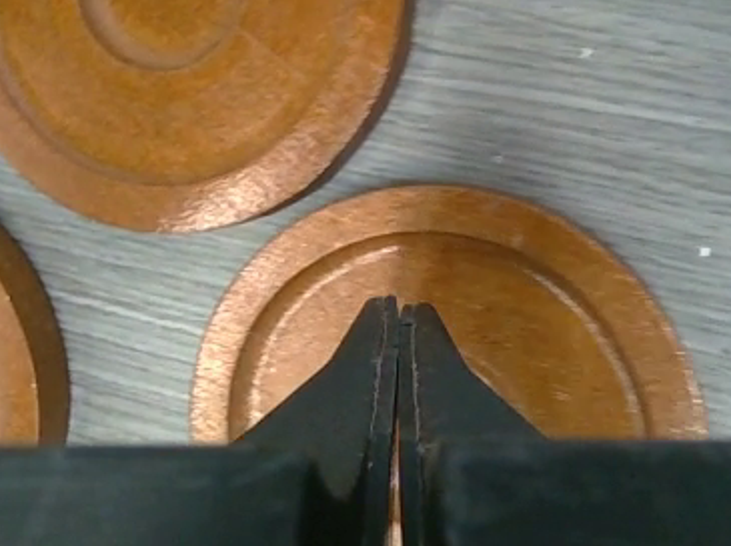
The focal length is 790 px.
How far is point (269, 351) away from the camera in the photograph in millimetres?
175

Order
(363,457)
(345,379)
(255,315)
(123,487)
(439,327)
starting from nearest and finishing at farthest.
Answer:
(123,487) < (363,457) < (345,379) < (439,327) < (255,315)

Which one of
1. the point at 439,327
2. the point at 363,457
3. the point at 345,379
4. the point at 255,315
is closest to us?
the point at 363,457

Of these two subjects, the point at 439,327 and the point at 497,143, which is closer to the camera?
the point at 439,327

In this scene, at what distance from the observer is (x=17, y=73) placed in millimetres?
179

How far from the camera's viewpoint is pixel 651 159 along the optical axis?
0.15 m

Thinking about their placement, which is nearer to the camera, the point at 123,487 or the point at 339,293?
the point at 123,487

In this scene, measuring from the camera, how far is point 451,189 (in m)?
0.15

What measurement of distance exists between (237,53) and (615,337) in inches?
3.79

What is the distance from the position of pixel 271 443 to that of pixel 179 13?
0.12 metres

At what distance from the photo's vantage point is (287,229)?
0.545 ft

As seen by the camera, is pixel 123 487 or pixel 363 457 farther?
pixel 363 457

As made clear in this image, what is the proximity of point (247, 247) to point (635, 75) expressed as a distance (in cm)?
9.2

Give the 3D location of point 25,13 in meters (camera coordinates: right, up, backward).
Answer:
(-0.076, 0.058, -0.176)

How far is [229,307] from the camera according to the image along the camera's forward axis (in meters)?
0.17

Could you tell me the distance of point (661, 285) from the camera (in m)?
0.16

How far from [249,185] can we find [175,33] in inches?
1.43

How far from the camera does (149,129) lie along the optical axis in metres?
0.17

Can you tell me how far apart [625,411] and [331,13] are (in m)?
0.10

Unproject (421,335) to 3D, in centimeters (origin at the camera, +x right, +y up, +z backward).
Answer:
(0.9, -0.9, -12.2)

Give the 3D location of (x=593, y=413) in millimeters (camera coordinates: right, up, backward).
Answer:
(46, -28, -158)

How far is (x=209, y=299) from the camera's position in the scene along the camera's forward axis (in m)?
0.18

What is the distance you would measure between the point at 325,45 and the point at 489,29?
0.03 m
